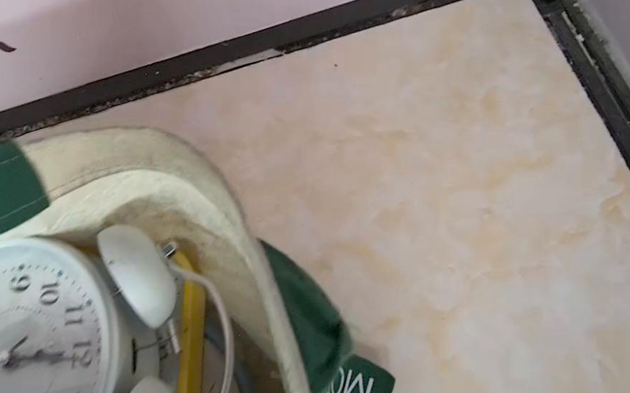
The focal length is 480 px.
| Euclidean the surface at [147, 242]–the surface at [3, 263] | 6.8 cm |
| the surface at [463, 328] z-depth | 38.8 cm |
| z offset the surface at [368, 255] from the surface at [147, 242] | 18.0 cm |
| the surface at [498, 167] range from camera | 42.3 cm |
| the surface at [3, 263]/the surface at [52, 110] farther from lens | the surface at [52, 110] |
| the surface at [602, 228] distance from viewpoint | 41.6 cm |
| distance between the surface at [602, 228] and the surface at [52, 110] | 46.2 cm |
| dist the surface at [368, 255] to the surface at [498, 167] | 12.0 cm |
